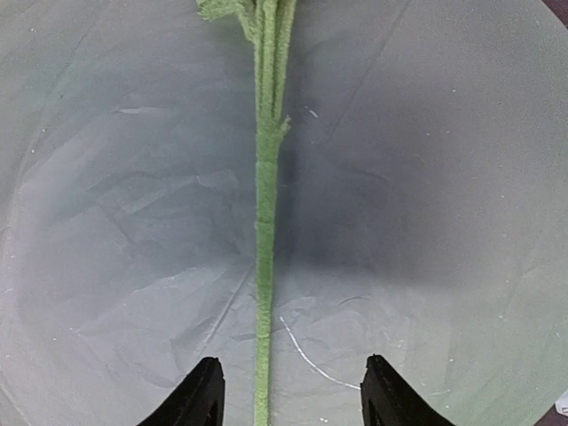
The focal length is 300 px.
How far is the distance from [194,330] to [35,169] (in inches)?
5.00

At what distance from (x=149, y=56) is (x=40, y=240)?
11.8 cm

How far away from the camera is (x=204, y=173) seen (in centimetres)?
13.3

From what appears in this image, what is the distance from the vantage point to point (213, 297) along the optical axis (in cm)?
13.9

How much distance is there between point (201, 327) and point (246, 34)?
143mm

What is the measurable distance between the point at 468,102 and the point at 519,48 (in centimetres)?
7.1

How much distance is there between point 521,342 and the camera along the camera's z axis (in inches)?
5.43

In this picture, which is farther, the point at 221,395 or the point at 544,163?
the point at 544,163

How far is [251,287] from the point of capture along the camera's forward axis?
13.9cm

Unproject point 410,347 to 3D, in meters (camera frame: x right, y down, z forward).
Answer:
(0.064, 0.072, 0.139)

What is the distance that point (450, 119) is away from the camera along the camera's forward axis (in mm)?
134

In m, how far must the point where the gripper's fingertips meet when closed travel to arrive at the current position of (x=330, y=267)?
0.056

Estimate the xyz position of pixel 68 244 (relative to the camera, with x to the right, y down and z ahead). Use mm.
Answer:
(-118, 18, 132)

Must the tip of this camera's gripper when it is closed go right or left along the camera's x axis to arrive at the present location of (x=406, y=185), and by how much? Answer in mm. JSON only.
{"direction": "right", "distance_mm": 54}

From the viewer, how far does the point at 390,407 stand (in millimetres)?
66

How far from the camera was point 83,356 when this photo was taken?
5.45 inches

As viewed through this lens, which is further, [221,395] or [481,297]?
[481,297]

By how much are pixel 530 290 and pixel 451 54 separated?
14.6 cm

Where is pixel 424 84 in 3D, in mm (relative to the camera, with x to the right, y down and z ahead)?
(69, -64, 133)

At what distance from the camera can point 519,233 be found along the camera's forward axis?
13.7 cm

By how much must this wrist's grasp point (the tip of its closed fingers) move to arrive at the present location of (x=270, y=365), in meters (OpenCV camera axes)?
(-0.011, 0.025, 0.049)

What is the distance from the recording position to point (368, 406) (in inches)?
3.42

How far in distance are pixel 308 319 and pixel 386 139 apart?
0.093 meters

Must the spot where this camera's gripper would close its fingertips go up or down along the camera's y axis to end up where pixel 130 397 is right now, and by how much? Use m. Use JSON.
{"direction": "down", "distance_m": 0.060}

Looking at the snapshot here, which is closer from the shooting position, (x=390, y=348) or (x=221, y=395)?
(x=221, y=395)
